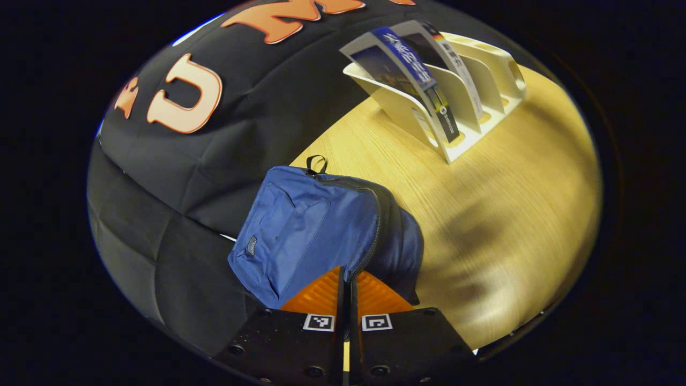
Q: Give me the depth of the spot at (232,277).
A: 52.4 centimeters
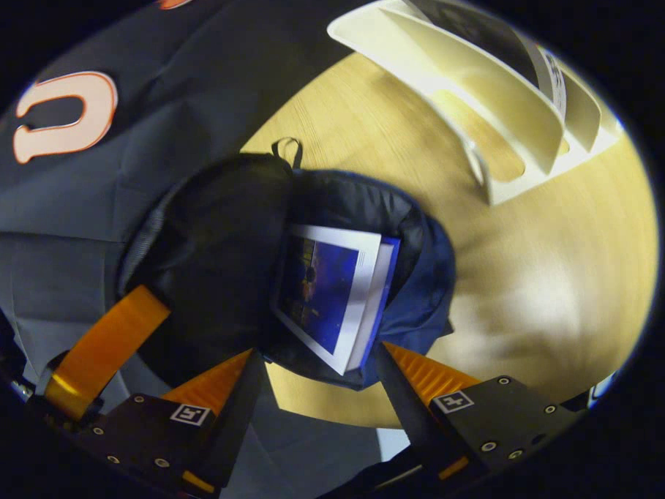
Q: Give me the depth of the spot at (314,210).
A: 31.8 centimeters
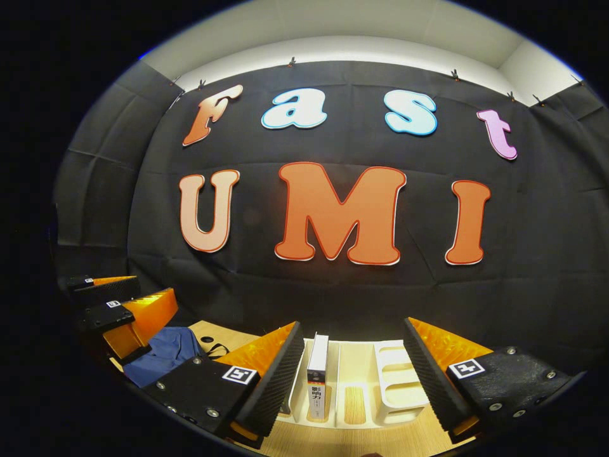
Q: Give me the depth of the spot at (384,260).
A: 52.6 centimeters
